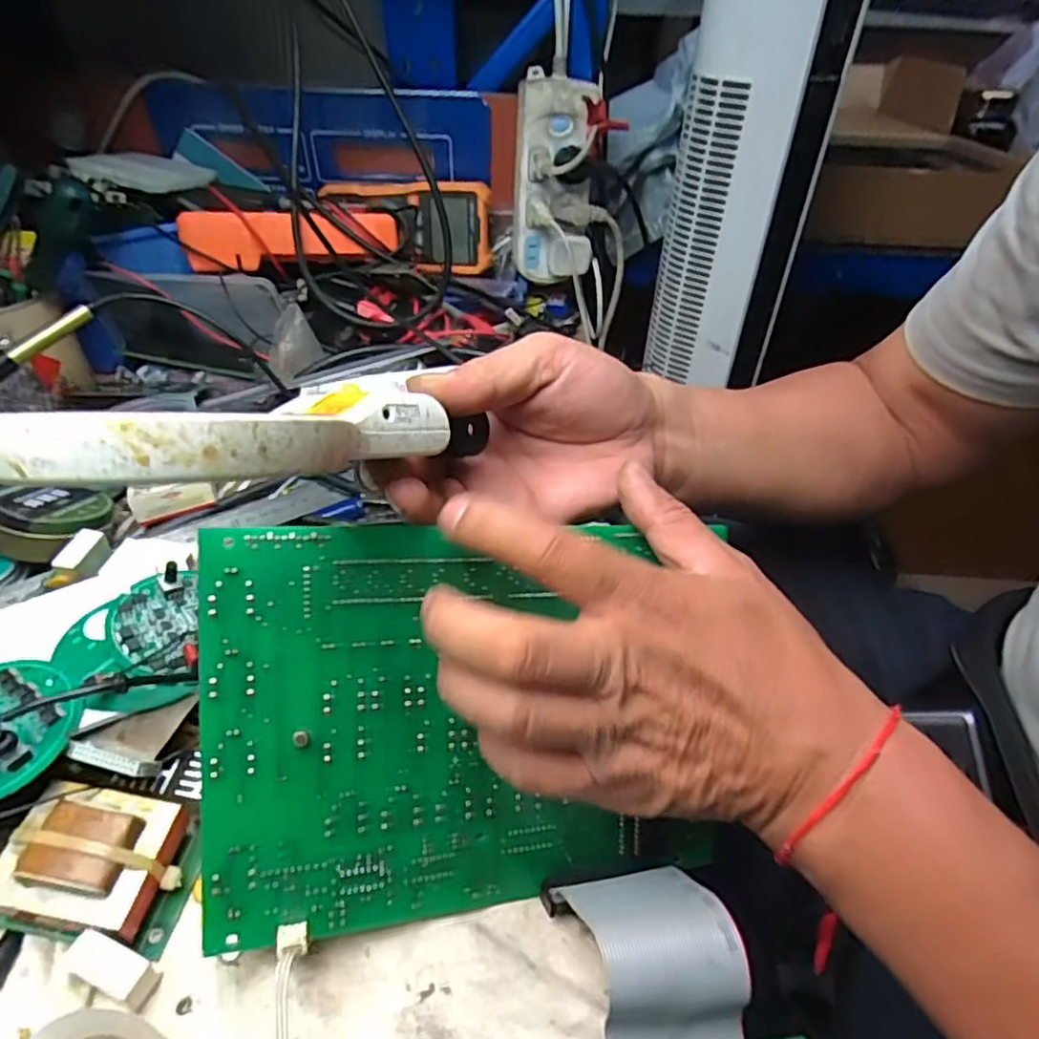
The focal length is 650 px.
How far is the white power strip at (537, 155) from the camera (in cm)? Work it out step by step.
Opposite edges: (561, 76), (548, 284)
Real span ≈ 21.1 cm
Apparent span = √((561 - 548)² + (284 - 76)²) = 208 px
Distance from the camera = focal length × real span / apparent span = 650 × 21.1 / 208 = 65.9 cm
